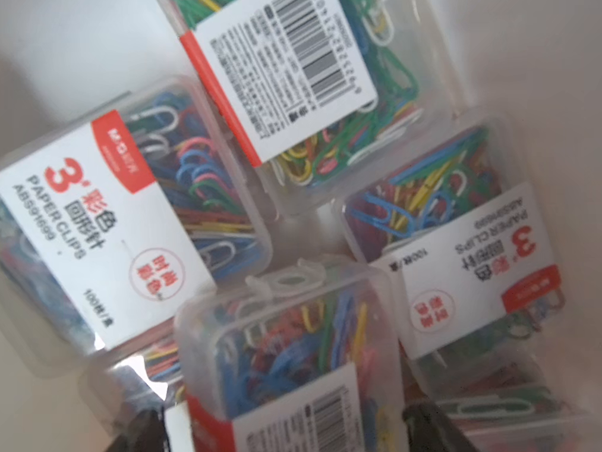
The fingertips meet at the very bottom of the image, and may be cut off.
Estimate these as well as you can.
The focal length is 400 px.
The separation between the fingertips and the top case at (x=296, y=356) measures 0.9 inches.
